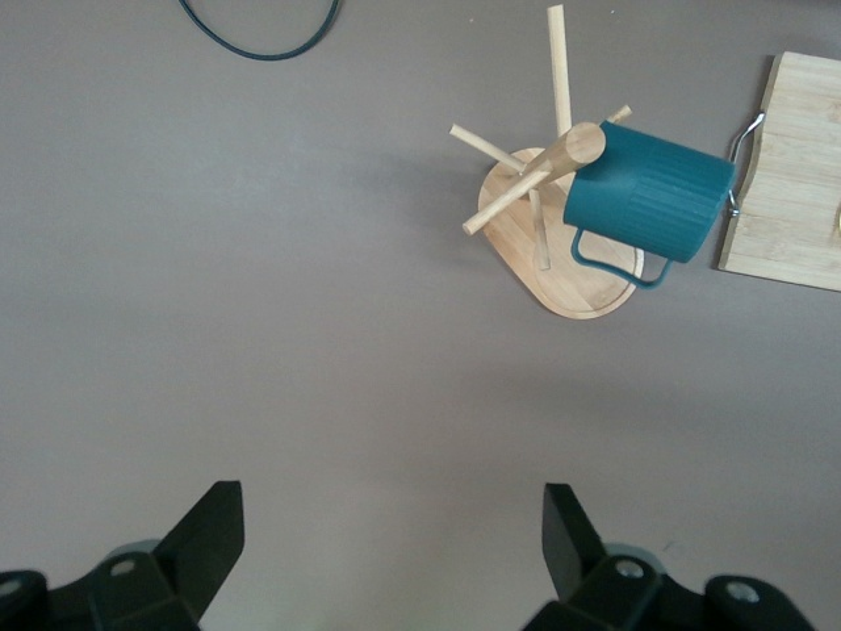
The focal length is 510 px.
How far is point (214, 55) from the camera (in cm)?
57.4
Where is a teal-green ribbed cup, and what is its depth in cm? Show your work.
Position in the image: (652, 196)
Endpoints: (575, 181), (707, 233)
Span in the image = √((707 − 575)² + (233 − 181)²) = 142 px
Real span ≈ 9.5 cm
Depth = focal length × real span ÷ span in the image = 510 × 9.5 ÷ 142 = 34.1 cm
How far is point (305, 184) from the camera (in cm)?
59.5
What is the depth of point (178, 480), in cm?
65.8
